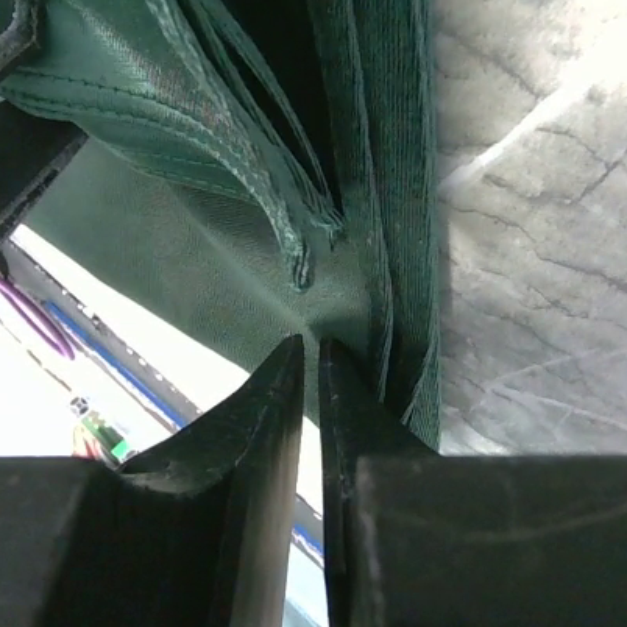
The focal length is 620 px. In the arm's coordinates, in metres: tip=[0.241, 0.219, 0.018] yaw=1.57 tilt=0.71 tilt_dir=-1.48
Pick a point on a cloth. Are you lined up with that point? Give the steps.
Cloth: pixel (237, 53)
Where the gripper would land if it went straight down: (311, 352)
Error right in the picture ≈ -0.010 m
Error up in the picture ≈ 0.078 m
Picture right, in the arm's axes = (cos(yaw), sin(yaw)) = (cos(1.57), sin(1.57)) = (0.001, 1.000)
Picture up, in the arm's axes = (-sin(yaw), cos(yaw)) = (-1.000, 0.001)
Move = error right × picture right + error up × picture up = -0.010 × (0.001, 1.000) + 0.078 × (-1.000, 0.001) = (-0.078, -0.010) m
New position = tip + move = (0.241, 0.219) + (-0.078, -0.010) = (0.163, 0.209) m
Distance to move = √((-0.078)² + (-0.010)²) = 0.079 m
Lined up (within 0.02 m)? 0.079 ≥ 0.02, so no
